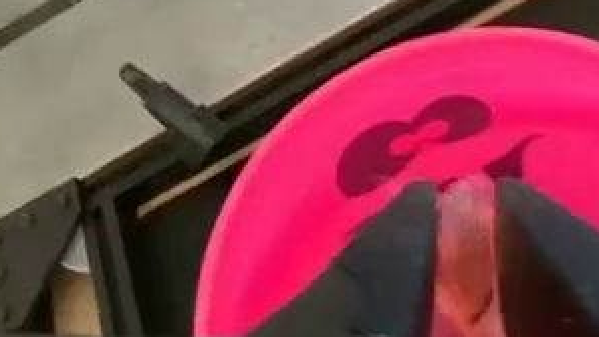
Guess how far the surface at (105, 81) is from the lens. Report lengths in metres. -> 1.611 metres
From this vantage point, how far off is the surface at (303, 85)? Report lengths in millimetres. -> 322 millimetres
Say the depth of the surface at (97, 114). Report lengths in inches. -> 62.2 inches
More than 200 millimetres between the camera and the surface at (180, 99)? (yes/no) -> yes
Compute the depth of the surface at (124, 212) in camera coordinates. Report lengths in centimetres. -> 34.8 centimetres
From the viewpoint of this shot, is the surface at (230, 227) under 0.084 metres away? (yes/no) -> no
